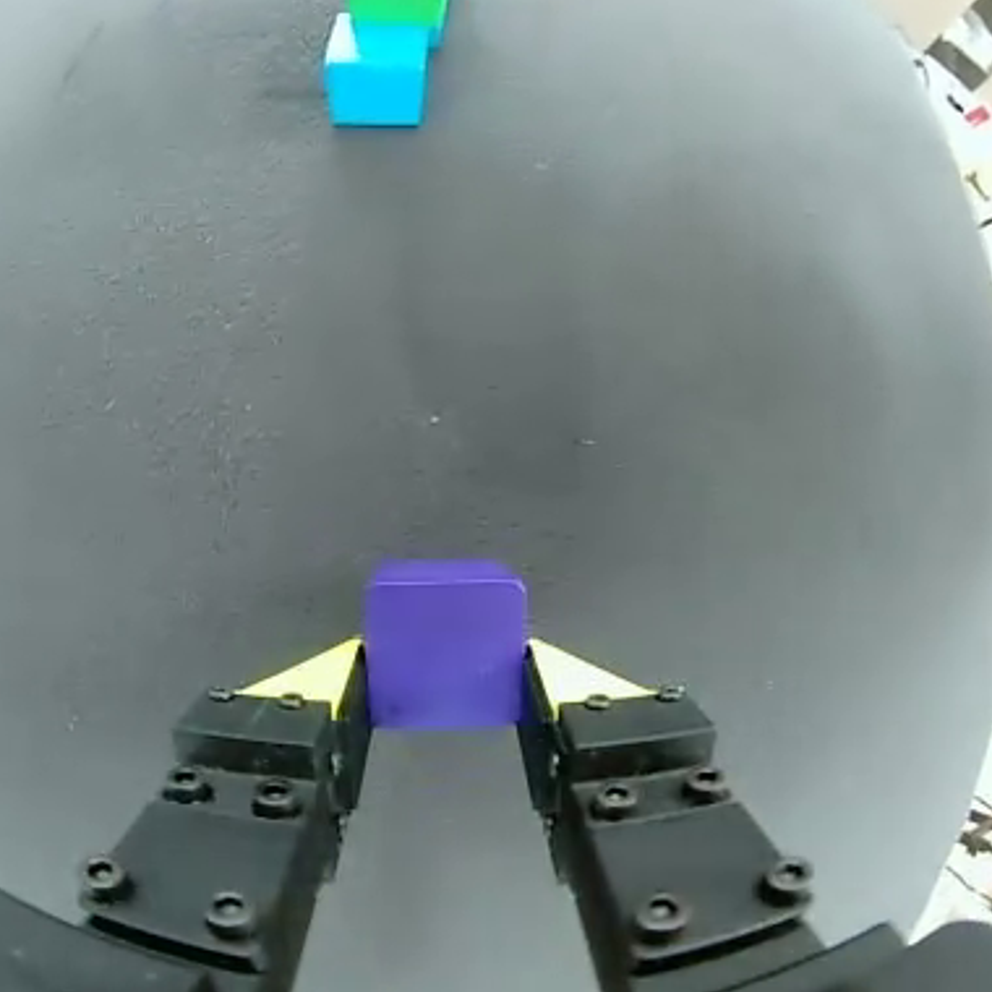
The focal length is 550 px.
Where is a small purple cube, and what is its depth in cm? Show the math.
Location: (445, 617)
Endpoints: (366, 644), (526, 644)
Apparent size = 526 - 366 = 160 px
Real size ≈ 3.1 cm
Distance from the camera = focal length · real size / apparent size = 550 · 3.1 / 160 = 10.7 cm
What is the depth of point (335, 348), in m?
0.155
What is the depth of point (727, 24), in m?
0.194
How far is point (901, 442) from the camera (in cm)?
16.5
